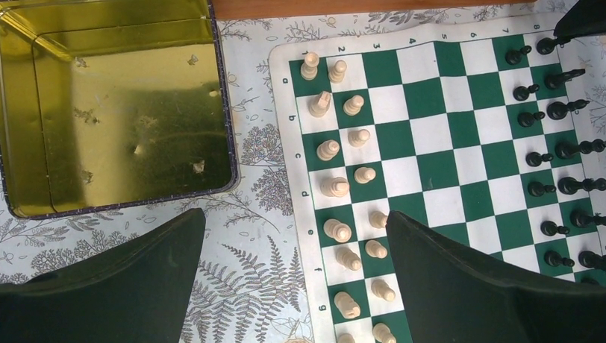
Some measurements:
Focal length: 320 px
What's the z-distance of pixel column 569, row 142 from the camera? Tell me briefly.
Depth: 338 mm.

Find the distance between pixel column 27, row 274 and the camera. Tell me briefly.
Somewhere near 281 mm.

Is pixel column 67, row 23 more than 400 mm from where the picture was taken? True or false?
False

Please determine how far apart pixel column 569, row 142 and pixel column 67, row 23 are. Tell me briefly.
The distance is about 503 mm.

